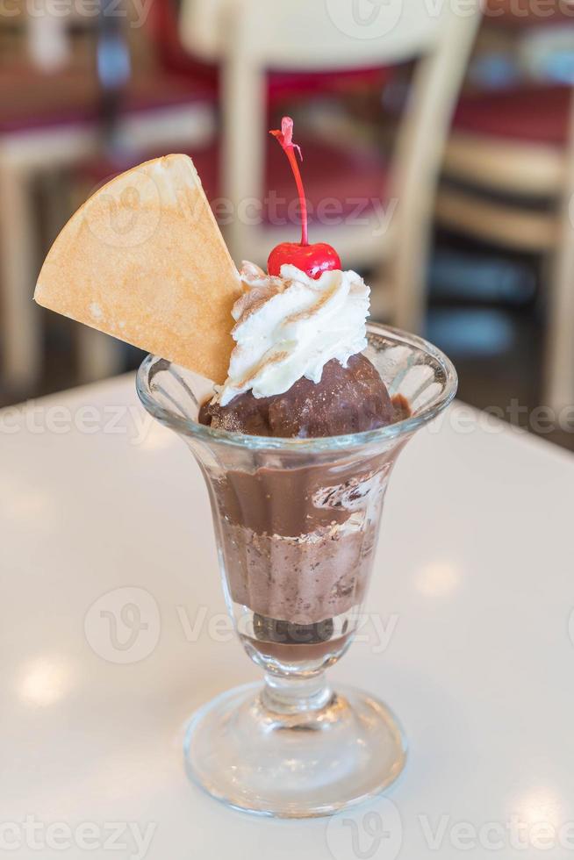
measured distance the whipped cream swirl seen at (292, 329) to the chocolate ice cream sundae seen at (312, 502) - 56 millimeters
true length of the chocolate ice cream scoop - 61 millimeters
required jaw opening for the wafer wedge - 72 millimeters
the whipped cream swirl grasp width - 42 millimeters
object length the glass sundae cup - 166 millimeters
